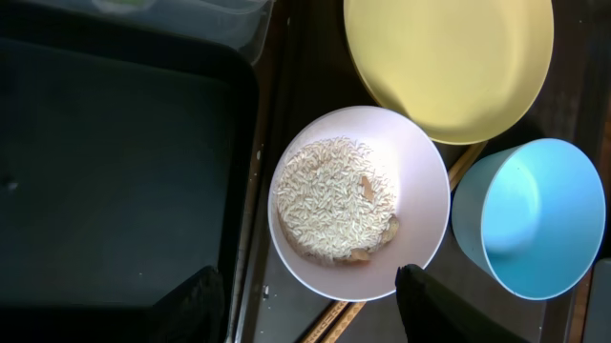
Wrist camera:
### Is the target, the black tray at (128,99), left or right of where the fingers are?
left

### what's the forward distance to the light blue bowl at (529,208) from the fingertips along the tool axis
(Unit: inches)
around 6.6 in

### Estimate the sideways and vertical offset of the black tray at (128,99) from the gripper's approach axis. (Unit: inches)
4.5 in to the left, 1.1 in up

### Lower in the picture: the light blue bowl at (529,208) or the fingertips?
the fingertips

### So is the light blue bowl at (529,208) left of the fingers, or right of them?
right

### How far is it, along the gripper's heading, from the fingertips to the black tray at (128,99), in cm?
around 12.6 cm

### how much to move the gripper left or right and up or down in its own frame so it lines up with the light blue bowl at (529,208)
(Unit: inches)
7.9 in to the right, 3.2 in down

